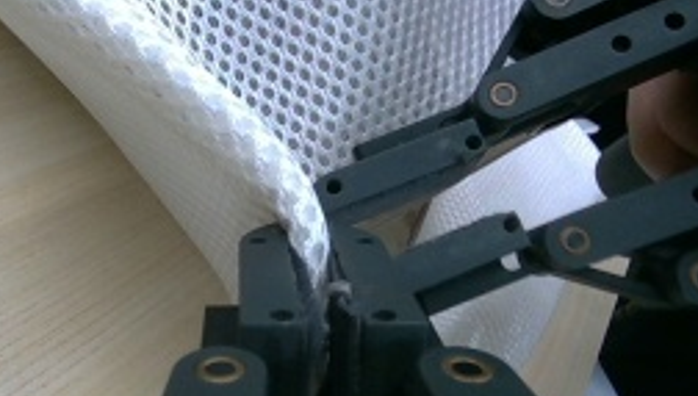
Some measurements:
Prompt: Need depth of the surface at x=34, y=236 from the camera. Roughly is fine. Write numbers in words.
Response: fourteen centimetres

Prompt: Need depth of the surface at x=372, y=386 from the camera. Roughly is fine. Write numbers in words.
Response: seven centimetres

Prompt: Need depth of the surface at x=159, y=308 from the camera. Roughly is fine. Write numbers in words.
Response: sixteen centimetres

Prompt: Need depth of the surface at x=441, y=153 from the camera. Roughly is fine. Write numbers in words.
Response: eleven centimetres

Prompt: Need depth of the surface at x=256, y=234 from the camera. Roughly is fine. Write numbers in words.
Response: ten centimetres

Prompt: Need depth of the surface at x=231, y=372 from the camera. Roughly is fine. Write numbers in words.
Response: seven centimetres

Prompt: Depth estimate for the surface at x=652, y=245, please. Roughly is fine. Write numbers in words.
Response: twelve centimetres

